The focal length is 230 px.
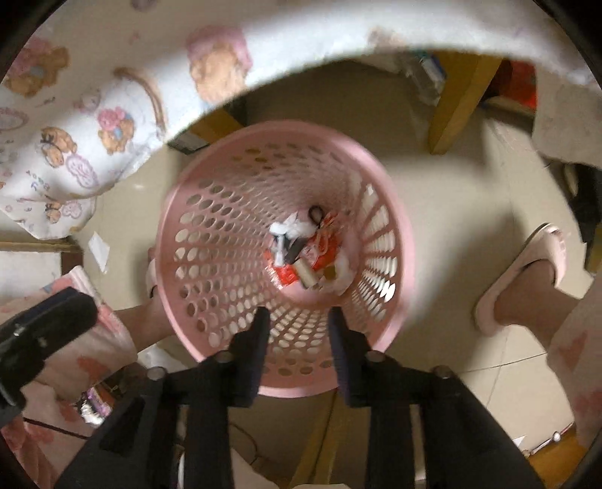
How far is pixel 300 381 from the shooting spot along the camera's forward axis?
0.572 feet

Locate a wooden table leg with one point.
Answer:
[458, 109]

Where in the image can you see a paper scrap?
(98, 249)

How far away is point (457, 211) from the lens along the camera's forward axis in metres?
0.312

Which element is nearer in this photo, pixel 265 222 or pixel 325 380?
pixel 325 380

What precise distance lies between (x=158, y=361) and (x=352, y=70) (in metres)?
0.860

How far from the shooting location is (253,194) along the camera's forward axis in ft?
0.963

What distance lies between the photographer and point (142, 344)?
29.0cm

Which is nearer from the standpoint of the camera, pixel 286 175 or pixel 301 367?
pixel 301 367

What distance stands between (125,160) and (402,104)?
1.432 feet

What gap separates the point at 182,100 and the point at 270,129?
0.404 ft

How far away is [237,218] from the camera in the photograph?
308 millimetres

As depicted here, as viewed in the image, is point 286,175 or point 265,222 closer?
point 286,175

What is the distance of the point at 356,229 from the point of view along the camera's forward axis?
33.6 centimetres

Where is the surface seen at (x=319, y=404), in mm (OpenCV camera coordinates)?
(36, 268, 346)

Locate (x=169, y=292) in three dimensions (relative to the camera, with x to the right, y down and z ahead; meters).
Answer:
(-0.136, 0.040, 0.212)

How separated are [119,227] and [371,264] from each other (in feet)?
2.339

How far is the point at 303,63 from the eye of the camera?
0.159 ft

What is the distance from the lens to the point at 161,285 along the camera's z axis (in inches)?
8.12
